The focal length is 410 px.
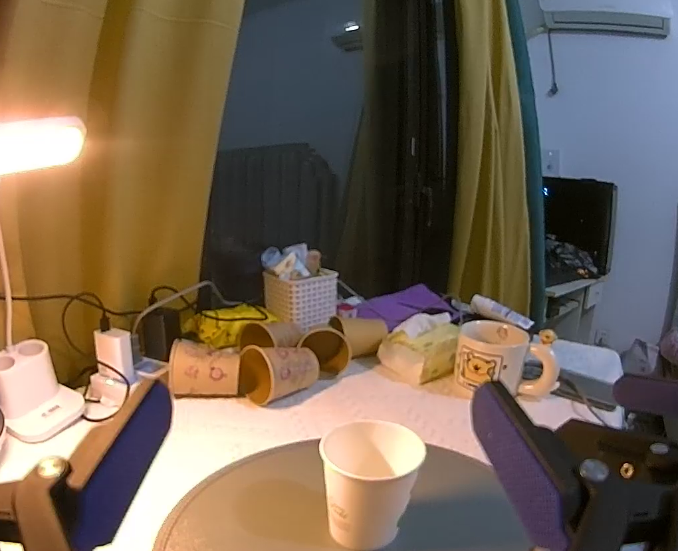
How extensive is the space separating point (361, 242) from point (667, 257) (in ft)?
5.780

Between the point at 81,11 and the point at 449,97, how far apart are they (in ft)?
3.675

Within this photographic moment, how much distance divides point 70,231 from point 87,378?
191mm

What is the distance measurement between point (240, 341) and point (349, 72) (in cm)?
99.6

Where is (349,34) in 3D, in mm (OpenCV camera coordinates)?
(42, -787, 1168)

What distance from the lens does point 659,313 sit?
1746 millimetres

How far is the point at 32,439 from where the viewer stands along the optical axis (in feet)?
1.008

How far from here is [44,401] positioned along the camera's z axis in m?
0.362

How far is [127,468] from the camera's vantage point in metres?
0.080

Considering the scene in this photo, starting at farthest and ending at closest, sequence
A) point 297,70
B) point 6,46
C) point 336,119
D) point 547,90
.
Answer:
point 547,90
point 336,119
point 297,70
point 6,46

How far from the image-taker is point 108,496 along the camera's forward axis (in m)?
0.070

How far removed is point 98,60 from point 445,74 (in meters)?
1.111

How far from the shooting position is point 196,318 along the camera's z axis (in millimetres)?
596

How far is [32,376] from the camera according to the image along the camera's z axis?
34.8 cm

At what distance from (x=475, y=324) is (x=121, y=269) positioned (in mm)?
486

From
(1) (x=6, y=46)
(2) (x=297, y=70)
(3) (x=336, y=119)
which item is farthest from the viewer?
(3) (x=336, y=119)

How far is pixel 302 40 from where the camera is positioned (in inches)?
39.40

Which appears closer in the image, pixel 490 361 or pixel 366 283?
pixel 490 361

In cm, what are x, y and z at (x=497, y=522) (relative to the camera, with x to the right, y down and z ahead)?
(13.3, 20.1, 27.1)

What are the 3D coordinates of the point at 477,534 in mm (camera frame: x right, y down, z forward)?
(112, 203, 260)

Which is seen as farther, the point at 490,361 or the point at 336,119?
the point at 336,119

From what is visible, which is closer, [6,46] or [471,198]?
[6,46]

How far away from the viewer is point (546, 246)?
5.541 ft
